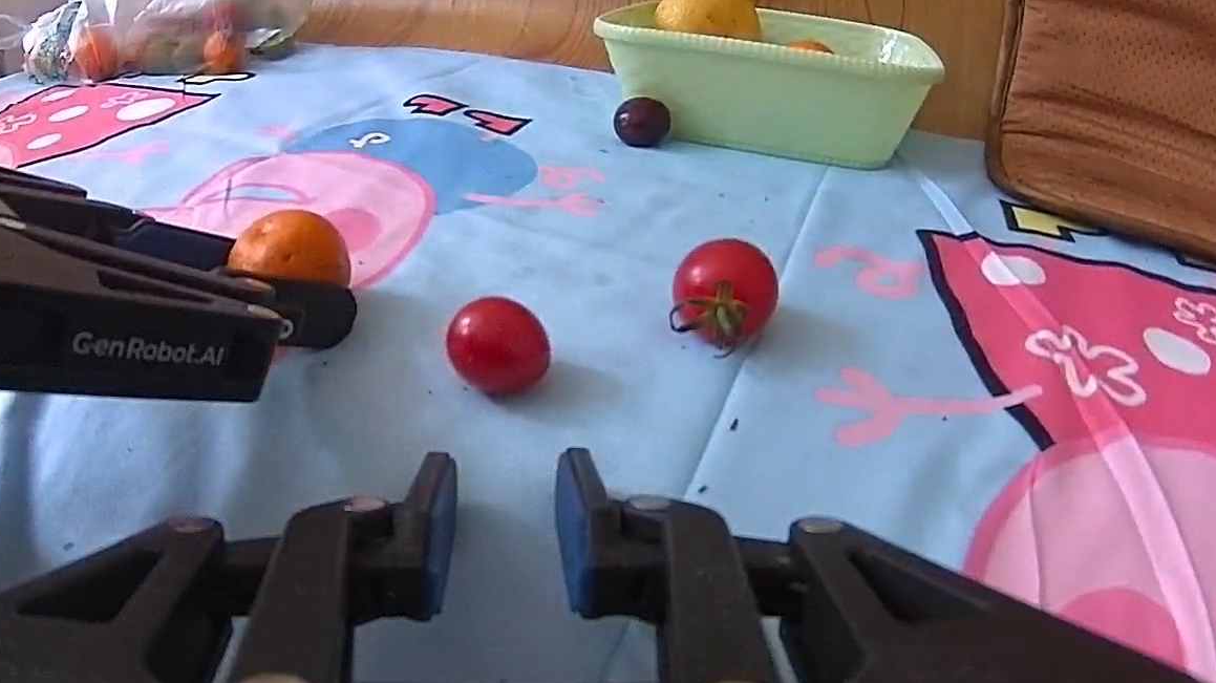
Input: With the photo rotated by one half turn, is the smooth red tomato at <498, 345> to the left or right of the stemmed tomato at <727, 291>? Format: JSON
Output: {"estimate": "right"}
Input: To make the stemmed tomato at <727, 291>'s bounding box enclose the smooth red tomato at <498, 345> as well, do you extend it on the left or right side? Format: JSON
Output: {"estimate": "left"}
